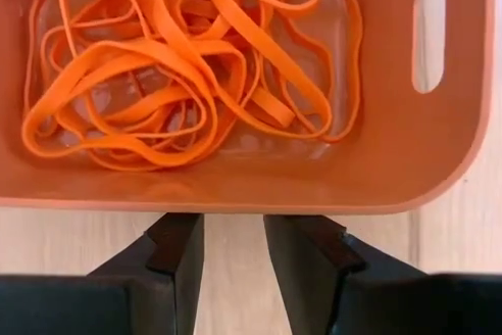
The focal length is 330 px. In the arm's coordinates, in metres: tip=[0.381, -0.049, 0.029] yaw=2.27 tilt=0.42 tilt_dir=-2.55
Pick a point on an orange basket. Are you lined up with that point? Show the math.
Orange basket: pixel (400, 159)
Going straight down, the gripper lands at: (235, 212)
Gap right in the image ≈ 0.050 m
Gap up in the image ≈ 0.017 m
Image right, in the arm's axes = (cos(yaw), sin(yaw)) = (cos(2.27), sin(2.27)) = (-0.644, 0.765)
Image up, in the arm's axes = (-sin(yaw), cos(yaw)) = (-0.765, -0.644)
Move = gap right · image right + gap up · image up = 0.050 · (-0.644, 0.765) + 0.017 · (-0.765, -0.644) = (-0.045, 0.027) m
Target = tip + move = (0.381, -0.049) + (-0.045, 0.027) = (0.336, -0.022) m
Length of the move = √((-0.045)² + 0.027²) = 0.052 m
Lined up (within 0.02 m)? 0.052 ≥ 0.02, so no
